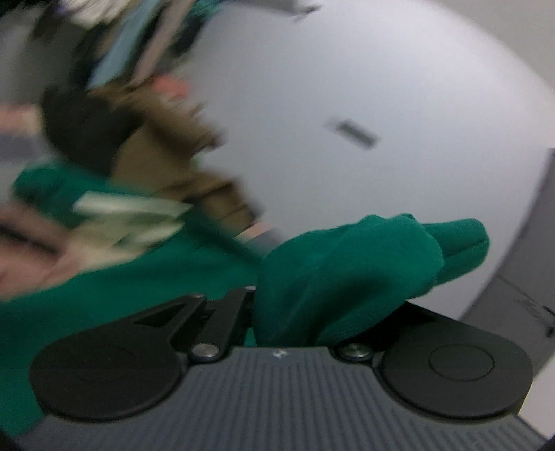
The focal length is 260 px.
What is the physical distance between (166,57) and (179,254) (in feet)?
5.821

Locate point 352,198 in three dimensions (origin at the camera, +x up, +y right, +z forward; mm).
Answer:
(88, 472, 1655)

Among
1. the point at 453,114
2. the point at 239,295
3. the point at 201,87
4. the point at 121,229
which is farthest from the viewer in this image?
the point at 201,87

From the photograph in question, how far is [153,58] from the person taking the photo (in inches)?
48.16

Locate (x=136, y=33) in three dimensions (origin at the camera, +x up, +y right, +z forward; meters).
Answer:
(1.058, -0.857, 1.084)

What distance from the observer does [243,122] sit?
1837mm

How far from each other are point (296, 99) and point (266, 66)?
14.70 inches

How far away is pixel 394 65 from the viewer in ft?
4.770

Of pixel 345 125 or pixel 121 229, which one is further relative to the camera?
pixel 345 125

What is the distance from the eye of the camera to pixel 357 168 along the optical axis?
5.333 ft

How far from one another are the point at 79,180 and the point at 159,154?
0.731 feet

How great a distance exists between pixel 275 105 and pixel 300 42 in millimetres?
554

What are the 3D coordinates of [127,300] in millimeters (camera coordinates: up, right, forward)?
(-111, -191, 269)

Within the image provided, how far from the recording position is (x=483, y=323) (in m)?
1.161

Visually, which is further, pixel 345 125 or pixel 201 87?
pixel 201 87

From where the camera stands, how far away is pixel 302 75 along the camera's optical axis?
1663mm

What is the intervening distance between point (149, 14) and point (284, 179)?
4.765 feet

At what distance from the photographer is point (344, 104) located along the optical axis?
160.1 cm

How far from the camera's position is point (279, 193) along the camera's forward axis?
1.803 metres

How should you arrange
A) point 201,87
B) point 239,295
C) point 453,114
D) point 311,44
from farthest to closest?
point 201,87 → point 311,44 → point 453,114 → point 239,295

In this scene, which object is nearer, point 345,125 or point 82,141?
point 82,141

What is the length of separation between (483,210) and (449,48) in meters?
1.191

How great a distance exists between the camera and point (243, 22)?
5.719 ft
